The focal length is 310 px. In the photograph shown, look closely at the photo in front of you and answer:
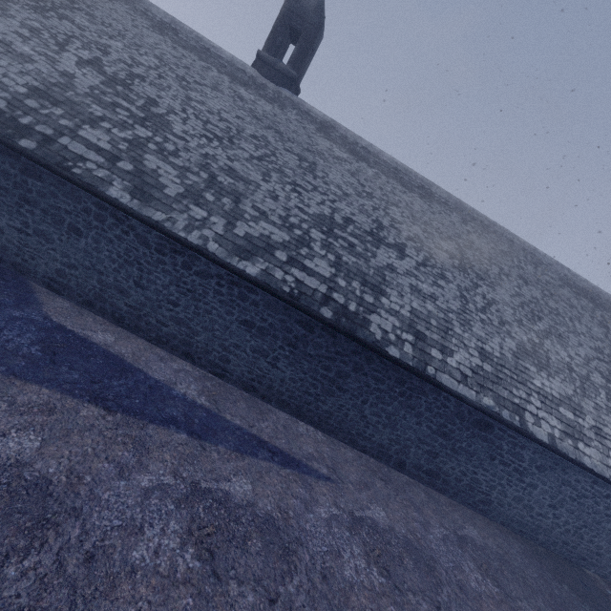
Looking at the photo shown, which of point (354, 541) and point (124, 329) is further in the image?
point (124, 329)

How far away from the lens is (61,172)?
695cm

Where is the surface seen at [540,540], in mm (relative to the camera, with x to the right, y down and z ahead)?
(7113, 7113, 9234)

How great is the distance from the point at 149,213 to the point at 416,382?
797 centimetres

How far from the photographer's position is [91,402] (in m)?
5.40

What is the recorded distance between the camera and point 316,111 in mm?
12609

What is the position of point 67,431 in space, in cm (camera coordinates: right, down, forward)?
(-367, 193, 471)

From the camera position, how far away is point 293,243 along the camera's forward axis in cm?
849

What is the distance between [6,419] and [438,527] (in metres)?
8.95

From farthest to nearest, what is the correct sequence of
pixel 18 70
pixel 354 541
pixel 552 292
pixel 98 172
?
pixel 552 292 → pixel 18 70 → pixel 98 172 → pixel 354 541

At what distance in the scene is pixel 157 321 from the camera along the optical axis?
7.88 metres

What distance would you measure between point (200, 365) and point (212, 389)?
0.88 meters

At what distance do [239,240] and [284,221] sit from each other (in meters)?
1.65

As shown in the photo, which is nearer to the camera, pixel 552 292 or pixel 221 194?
pixel 221 194

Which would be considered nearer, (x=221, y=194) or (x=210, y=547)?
(x=210, y=547)

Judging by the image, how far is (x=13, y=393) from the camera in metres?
4.79

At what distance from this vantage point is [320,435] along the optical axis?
27.2 feet

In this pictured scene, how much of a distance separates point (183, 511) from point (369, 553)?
354cm

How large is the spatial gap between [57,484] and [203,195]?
6.79 meters

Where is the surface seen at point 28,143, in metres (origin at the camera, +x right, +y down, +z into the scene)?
(-6.33, -3.69, 6.97)

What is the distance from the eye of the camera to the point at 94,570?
11.3 feet

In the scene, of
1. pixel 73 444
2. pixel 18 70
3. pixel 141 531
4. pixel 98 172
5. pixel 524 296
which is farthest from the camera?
pixel 524 296

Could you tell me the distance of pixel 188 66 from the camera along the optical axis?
1109cm
